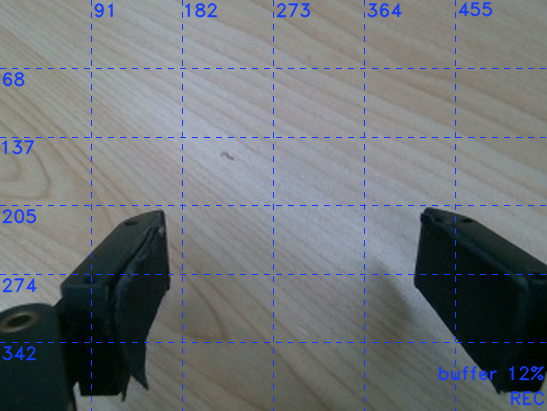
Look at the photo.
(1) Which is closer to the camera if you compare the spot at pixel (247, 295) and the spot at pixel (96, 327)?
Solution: The spot at pixel (96, 327).
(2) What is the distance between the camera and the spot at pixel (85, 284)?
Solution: Approx. 6.0 cm.
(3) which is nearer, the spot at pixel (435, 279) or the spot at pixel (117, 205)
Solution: The spot at pixel (435, 279).
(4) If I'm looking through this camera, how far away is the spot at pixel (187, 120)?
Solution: Approx. 13.5 cm.
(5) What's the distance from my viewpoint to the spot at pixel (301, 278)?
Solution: Approx. 11.3 cm.
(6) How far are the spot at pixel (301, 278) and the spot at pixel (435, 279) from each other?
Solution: Approx. 3.9 cm.
